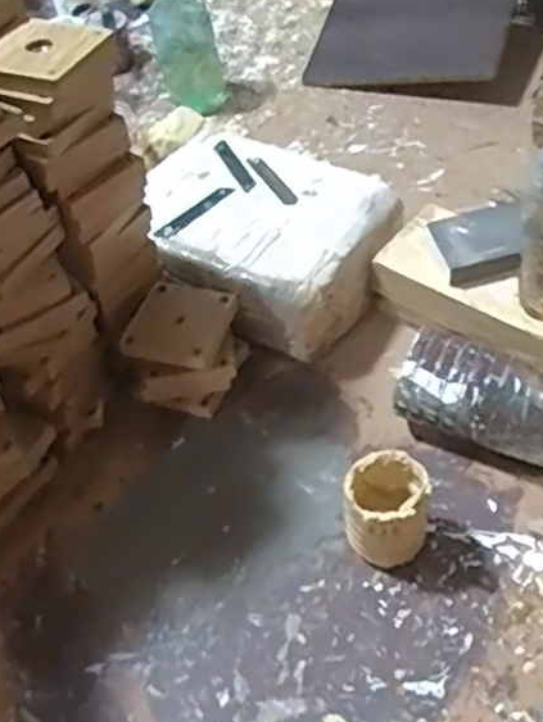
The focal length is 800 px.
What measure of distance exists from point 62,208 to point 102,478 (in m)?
0.246

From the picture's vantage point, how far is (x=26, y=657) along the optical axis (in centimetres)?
63.1

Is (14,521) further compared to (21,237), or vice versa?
(14,521)

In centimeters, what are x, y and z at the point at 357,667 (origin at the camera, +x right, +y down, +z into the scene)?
(6.4, 22.4, 60.2)

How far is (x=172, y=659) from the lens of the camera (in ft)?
2.016

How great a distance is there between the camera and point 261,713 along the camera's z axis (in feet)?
1.913

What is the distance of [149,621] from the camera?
640 mm

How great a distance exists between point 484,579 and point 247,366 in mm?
301

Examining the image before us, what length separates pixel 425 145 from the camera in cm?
101.4

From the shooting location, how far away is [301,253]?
0.763 meters

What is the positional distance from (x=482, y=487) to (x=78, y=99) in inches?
17.92

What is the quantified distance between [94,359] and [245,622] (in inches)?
11.30

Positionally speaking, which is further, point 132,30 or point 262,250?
point 132,30

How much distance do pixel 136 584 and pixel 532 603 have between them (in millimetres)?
313

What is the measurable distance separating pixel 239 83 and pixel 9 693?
0.839m

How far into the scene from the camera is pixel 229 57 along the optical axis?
117.4 centimetres

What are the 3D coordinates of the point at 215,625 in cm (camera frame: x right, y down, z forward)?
(-4.2, 20.1, 63.2)

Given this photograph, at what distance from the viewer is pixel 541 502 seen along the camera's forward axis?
0.678 m

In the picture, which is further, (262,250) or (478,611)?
(262,250)

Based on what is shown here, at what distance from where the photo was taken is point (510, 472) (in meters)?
0.700

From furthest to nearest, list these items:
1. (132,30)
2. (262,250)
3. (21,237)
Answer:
(132,30)
(262,250)
(21,237)

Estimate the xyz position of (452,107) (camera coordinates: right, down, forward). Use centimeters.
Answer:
(24.9, -35.0, 106.4)

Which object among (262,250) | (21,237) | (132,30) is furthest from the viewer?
(132,30)
